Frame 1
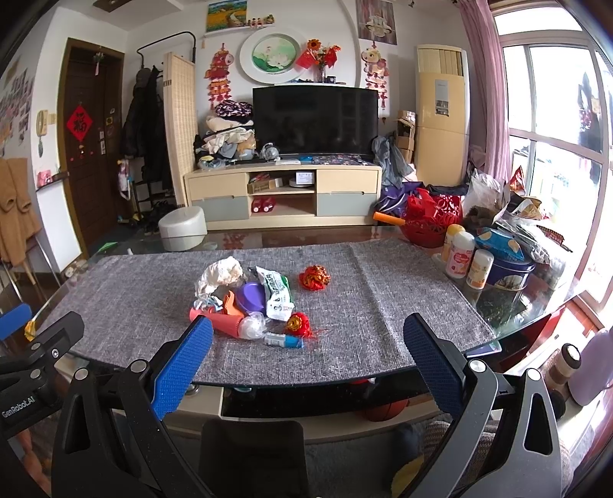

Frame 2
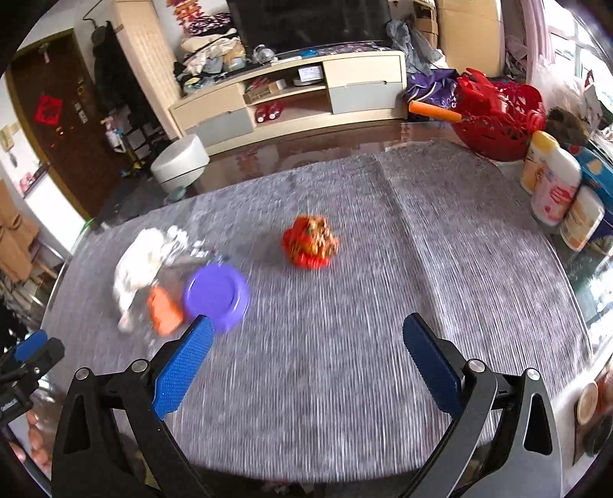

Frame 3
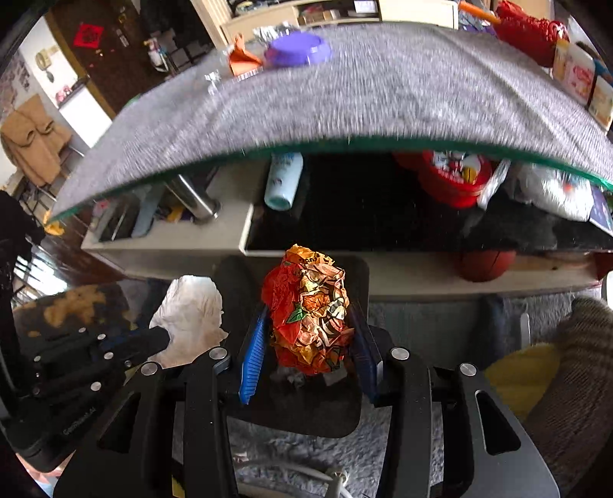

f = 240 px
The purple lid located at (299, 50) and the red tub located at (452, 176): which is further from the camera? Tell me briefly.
The red tub lies farther out.
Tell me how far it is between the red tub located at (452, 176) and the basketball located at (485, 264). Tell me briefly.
Best guess: 14.7cm.
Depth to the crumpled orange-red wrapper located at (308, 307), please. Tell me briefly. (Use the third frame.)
10.2cm.
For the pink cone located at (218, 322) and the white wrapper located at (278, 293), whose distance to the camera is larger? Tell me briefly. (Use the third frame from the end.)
The white wrapper, it's more distant.
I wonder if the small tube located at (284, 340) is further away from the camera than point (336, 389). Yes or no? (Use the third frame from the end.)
no
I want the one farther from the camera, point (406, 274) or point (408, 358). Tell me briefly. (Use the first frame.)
point (406, 274)
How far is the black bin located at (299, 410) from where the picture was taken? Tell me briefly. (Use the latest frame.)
It's about 19.4cm away.
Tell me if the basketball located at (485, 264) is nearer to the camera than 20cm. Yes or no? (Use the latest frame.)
no
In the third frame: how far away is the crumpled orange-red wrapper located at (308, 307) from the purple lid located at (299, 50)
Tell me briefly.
Roughly 23.9cm.
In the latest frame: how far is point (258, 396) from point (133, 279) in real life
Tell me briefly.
I get 65.6cm.
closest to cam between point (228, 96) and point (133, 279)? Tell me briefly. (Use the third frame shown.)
Going with point (228, 96).
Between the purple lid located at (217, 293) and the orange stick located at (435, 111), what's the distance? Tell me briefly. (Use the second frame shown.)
approx 40.9cm
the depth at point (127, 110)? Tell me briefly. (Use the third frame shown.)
Approximately 42.3cm.
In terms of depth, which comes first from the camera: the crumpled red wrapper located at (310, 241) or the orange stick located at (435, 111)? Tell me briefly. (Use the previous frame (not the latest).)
It's the crumpled red wrapper.
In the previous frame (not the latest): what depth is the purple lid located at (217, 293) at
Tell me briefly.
Maybe 22.4cm.
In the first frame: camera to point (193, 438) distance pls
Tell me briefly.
Approximately 43.9cm.
